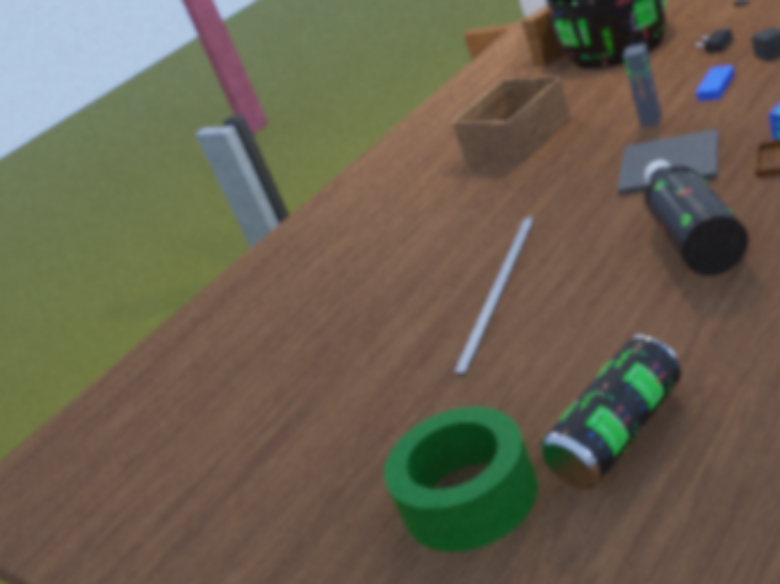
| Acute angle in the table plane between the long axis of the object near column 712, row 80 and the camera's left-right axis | 58 deg |
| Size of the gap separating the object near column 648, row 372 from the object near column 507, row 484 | 11 mm |
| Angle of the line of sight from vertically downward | 62 deg |
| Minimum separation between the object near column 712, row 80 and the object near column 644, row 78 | 49 mm |
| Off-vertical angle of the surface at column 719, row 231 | 0 deg |
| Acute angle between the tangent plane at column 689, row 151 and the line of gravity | 90 deg |
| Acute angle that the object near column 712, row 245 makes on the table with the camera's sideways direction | 86 deg |
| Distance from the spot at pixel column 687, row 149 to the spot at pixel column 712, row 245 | 264 mm |
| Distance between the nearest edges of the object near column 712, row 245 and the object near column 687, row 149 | 23 mm |
